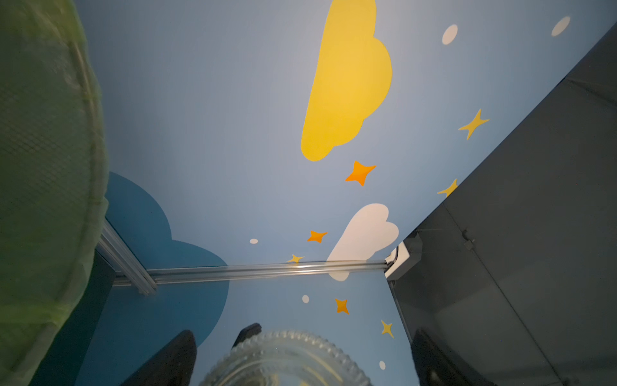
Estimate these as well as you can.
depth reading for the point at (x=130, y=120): 33 centimeters
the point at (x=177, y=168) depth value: 41 centimeters
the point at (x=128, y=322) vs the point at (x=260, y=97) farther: The point at (x=128, y=322)
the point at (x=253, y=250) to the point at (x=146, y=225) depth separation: 14 centimeters
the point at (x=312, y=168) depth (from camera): 45 centimeters
